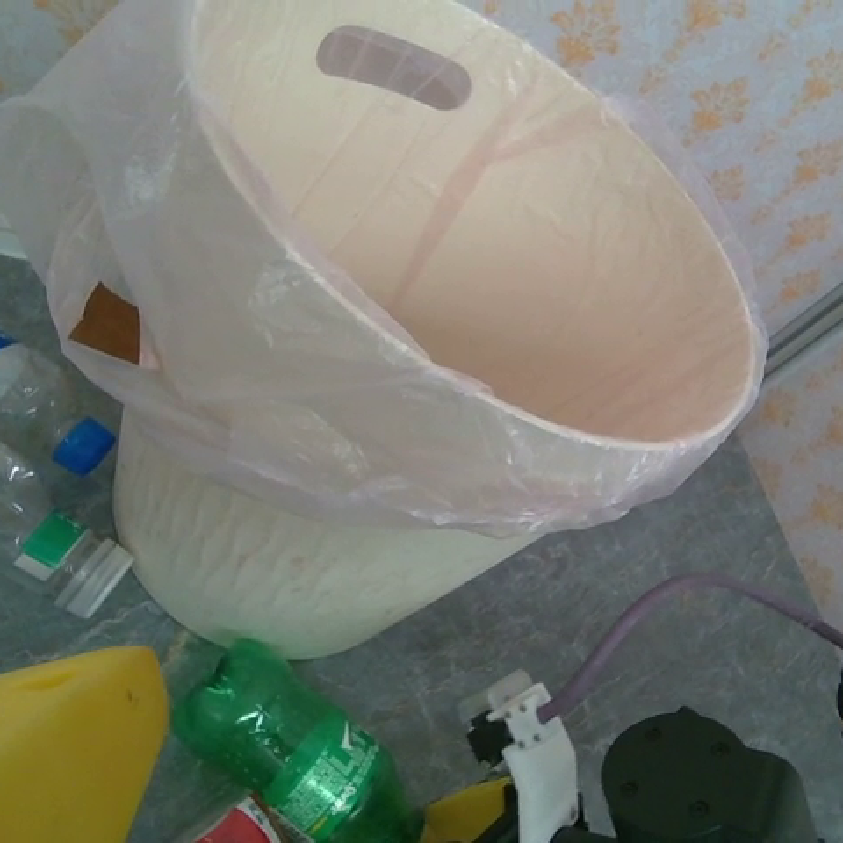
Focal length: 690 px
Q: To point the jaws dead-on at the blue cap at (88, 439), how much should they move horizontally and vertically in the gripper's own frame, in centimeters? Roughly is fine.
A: Go 23 cm to the left and 11 cm down.
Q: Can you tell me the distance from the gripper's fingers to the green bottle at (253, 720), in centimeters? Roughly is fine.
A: Approximately 31 cm.
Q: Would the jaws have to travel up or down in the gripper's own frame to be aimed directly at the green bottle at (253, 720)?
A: Shift down.
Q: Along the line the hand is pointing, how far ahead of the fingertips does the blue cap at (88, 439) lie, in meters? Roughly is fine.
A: Something like 0.28 m.
